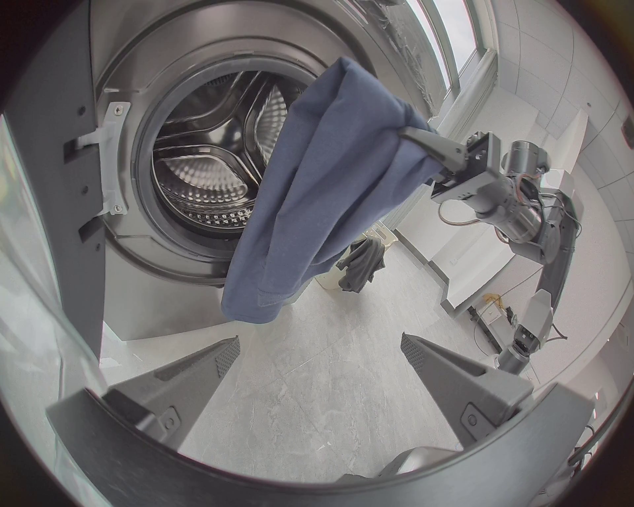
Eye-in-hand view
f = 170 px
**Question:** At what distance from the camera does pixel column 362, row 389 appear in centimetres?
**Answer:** 52.5 centimetres.

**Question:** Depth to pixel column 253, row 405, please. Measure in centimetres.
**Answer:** 34.9 centimetres.

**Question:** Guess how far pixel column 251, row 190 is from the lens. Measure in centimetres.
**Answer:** 53.5 centimetres.

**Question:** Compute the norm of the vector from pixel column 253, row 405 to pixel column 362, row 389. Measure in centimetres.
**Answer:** 39.6 centimetres.

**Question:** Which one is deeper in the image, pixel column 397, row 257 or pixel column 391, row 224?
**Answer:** Pixel column 391, row 224.

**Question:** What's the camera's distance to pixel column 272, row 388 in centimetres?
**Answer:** 41.1 centimetres.

